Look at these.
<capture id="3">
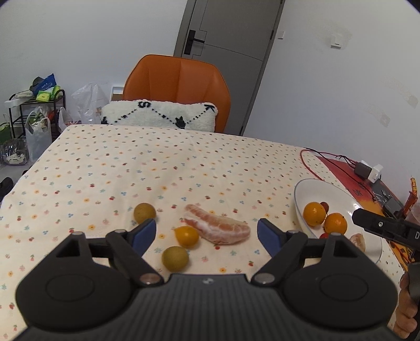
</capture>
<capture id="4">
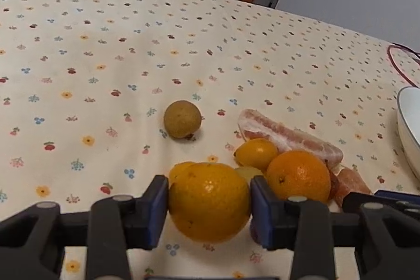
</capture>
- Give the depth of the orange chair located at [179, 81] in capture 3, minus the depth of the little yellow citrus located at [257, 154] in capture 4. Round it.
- 0.59 m.
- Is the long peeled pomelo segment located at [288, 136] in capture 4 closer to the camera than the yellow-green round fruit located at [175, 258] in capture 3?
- No.
